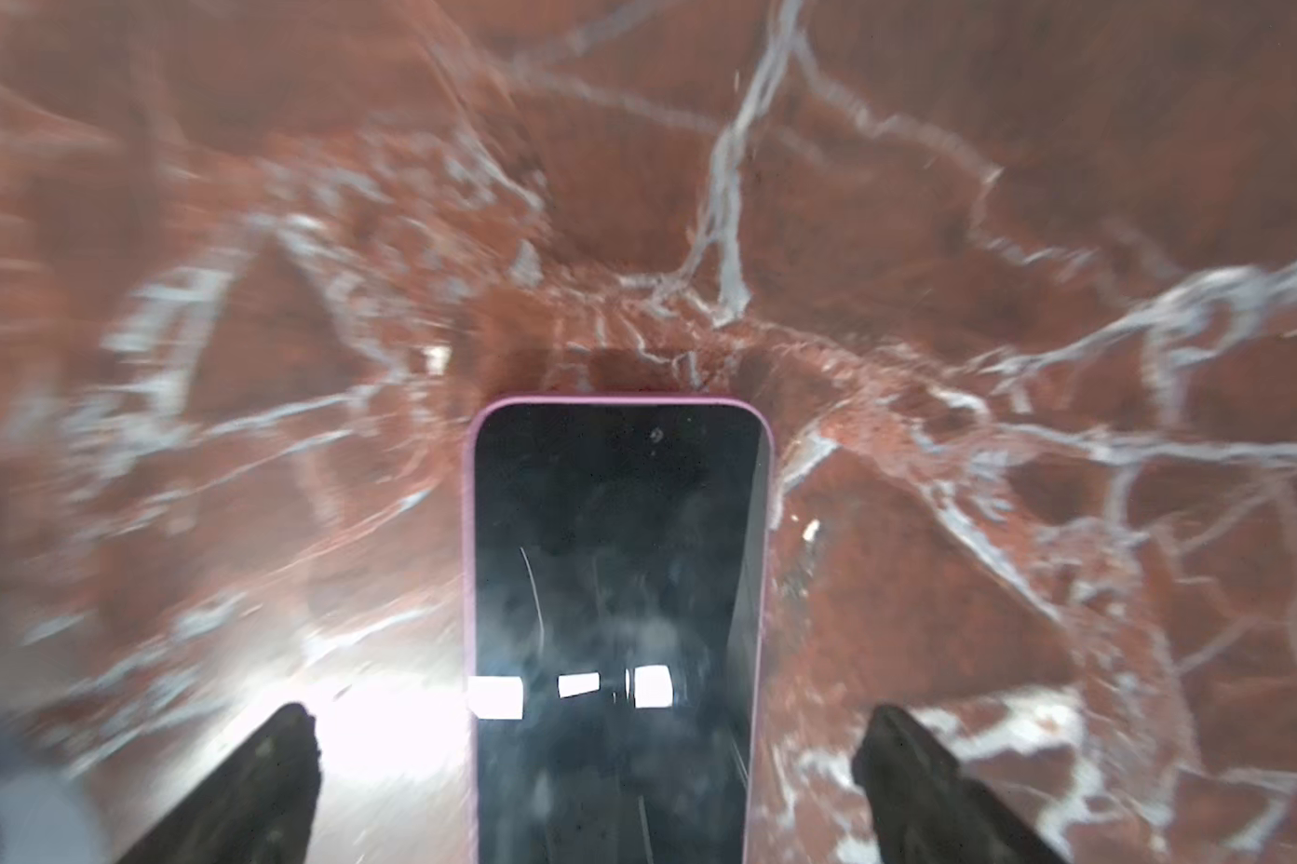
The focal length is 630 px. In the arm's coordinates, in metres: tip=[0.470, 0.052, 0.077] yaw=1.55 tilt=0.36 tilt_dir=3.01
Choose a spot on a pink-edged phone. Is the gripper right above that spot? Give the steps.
Pink-edged phone: pixel (615, 644)
Spot straight below the gripper: (564, 573)
Error right in the image ≈ 0.012 m
Error up in the image ≈ -0.018 m
Image right, in the arm's axes = (cos(yaw), sin(yaw)) = (cos(1.55), sin(1.55)) = (0.021, 1.000)
Image up, in the arm's axes = (-sin(yaw), cos(yaw)) = (-1.000, 0.021)
Move = error right × image right + error up × image up = 0.012 × (0.021, 1.000) + (-0.018) × (-1.000, 0.021) = (0.018, 0.012) m
New position = tip + move = (0.470, 0.052) + (0.018, 0.012) = (0.488, 0.064) m
Distance to move = √(0.018² + 0.012²) = 0.022 m
Lined up (within 0.02 m)? 0.022 ≥ 0.02, so no
